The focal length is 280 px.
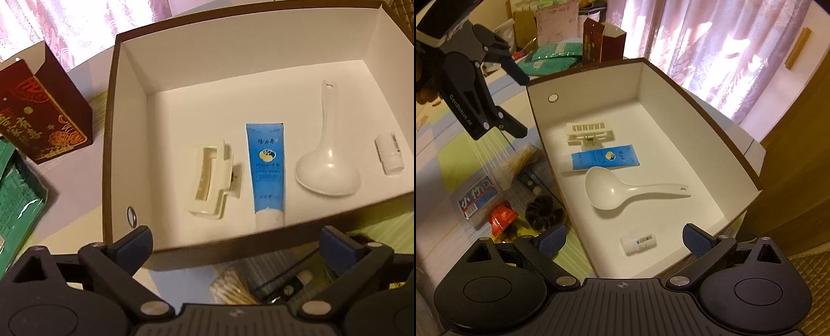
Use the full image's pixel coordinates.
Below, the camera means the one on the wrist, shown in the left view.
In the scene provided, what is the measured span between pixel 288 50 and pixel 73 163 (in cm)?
33.1

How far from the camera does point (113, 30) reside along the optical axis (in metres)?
1.249

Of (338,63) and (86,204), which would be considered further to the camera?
(338,63)

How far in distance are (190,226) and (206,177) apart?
55 millimetres

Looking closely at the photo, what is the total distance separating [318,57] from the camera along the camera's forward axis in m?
0.349

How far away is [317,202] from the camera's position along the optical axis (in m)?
0.280

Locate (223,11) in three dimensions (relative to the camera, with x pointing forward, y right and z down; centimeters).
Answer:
(27.6, 1.4, -17.6)

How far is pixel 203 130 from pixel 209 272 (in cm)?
17.2

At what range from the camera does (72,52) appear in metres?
1.234

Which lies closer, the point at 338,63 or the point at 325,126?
the point at 325,126

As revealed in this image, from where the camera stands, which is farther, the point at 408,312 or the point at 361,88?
the point at 361,88

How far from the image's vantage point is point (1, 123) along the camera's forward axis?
270 mm

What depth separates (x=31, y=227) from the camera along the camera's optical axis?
0.323m

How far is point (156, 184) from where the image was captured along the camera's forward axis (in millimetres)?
318

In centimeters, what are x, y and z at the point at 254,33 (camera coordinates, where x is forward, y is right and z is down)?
(30.4, 5.5, -16.4)

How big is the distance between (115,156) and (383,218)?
0.268 metres

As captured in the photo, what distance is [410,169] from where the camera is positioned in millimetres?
274
